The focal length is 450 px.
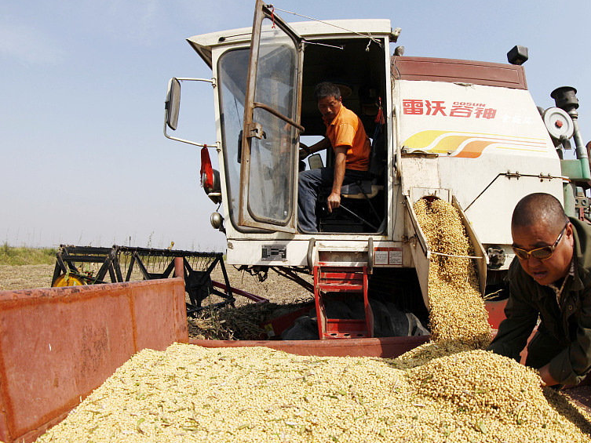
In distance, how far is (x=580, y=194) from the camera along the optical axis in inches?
191

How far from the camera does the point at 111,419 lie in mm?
2248

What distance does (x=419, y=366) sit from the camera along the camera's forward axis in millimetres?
2770

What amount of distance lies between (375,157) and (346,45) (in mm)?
1164

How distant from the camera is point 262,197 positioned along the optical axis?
409 cm

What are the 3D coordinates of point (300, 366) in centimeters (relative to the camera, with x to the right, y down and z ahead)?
(4, 93, 286)

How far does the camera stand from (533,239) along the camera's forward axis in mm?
2054

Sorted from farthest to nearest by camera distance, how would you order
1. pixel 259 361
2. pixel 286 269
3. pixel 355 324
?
pixel 286 269 > pixel 355 324 > pixel 259 361

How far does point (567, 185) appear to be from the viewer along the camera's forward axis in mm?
4514

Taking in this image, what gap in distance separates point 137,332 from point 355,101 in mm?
4359

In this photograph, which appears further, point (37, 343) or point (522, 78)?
point (522, 78)

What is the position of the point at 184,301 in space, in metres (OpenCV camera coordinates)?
(-0.90, 0.66, 3.75)

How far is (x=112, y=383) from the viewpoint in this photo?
8.57 ft

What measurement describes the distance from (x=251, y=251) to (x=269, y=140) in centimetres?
103

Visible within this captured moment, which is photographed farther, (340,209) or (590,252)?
(340,209)

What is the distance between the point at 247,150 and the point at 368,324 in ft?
5.89

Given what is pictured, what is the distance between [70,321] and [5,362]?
1.50ft

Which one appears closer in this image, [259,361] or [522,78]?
[259,361]

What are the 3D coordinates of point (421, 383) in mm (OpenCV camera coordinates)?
(700, 898, 2409)

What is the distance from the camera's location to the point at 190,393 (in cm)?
252

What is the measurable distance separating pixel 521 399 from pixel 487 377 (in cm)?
18

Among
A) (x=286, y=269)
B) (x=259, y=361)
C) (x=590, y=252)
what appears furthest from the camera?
(x=286, y=269)

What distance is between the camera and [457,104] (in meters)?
4.52
